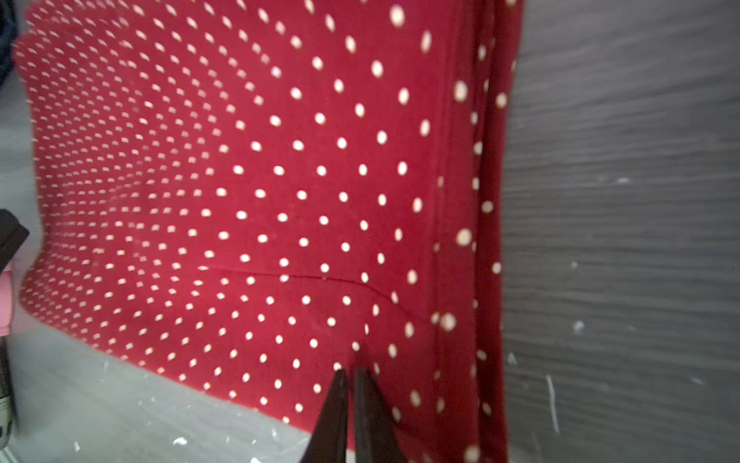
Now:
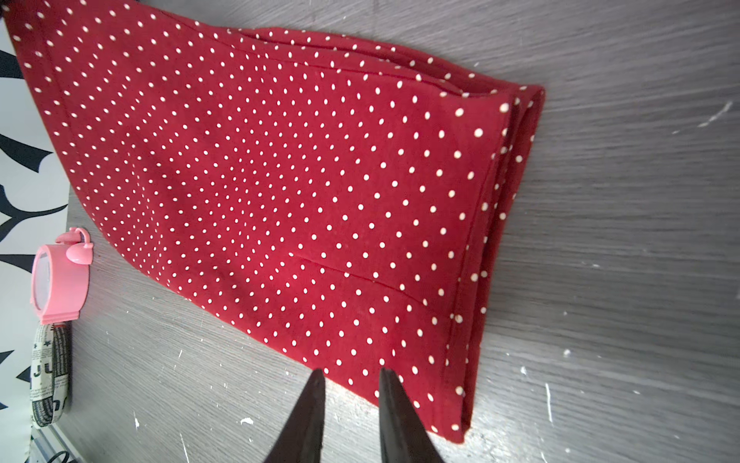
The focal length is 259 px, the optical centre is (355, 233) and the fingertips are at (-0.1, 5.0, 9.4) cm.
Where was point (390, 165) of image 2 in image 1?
[307, 90]
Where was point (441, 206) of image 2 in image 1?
[393, 127]
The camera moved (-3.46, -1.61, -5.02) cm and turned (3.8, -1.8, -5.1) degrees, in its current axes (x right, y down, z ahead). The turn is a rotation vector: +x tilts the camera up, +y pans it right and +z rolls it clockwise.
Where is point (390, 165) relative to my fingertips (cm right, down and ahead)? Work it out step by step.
Match in image 1: (307, 90)
Lens distortion: small
Without the rotation = (307, 90) rotated by (-3.8, 1.8, 5.1) degrees = (328, 109)
Shift in x = 328 − 390 = -62 px
Pixels from centre = 328 − 355 = -27 px
Depth = (focal length × move right − pixels from centre × move ahead) / shift = (259 × (-3.46) − (-27) × (-5.02)) / (-62) = (-896.14 − 135.54) / (-62) = -1031.68 / (-62) = 16.6 cm
Right of the camera ≈ 2.2 cm
Down from the camera ≈ -4.1 cm
Offset = (right, down, depth) − fingertips = (2.2, -4.1, 16.6) − (-0.1, 5.0, 9.4) = (2.3, -9.1, 7.2) cm
Between the fingers? no
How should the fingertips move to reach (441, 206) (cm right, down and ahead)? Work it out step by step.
Match in image 1: (393, 127)
Lens distortion: small
Without the rotation = (393, 127) rotated by (-3.8, 1.8, 5.1) degrees = (409, 150)
Shift in y = 150 − 206 = -56 px
Pixels from centre = 150 − 233 = -83 px
Depth = (focal length × move down − pixels from centre × move ahead) / shift = (259 × (-1.61) − (-83) × (-5.02)) / (-56) = (-416.99 − 416.66) / (-56) = -833.65 / (-56) = 14.9 cm
Right of the camera = (x − centre x) × depth / focal length = (441 − 355) × 14.9 / 259 = 4.9 cm
Down from the camera = (y − centre y) × depth / focal length = (206 − 233) × 14.9 / 259 = -1.6 cm
Offset = (right, down, depth) − fingertips = (4.9, -1.6, 14.9) − (-0.1, 5.0, 9.4) = (5.0, -6.6, 5.5) cm
Between the fingers? no
